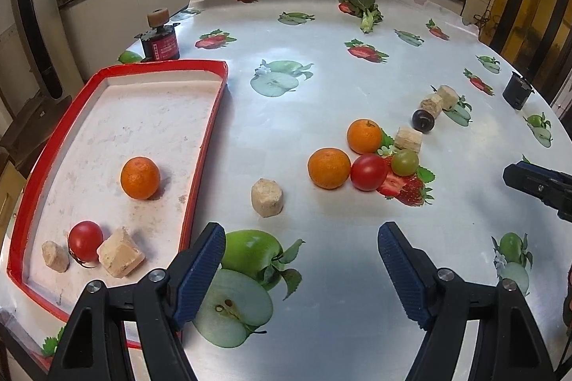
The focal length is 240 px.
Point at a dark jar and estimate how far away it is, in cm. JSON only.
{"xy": [160, 38], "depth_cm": 28.2}
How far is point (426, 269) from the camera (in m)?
0.07
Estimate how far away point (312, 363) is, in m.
0.12
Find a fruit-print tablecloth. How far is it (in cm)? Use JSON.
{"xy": [337, 67], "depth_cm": 33.6}
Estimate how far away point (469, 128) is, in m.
0.29
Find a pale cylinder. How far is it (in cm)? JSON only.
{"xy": [267, 197], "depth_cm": 17.6}
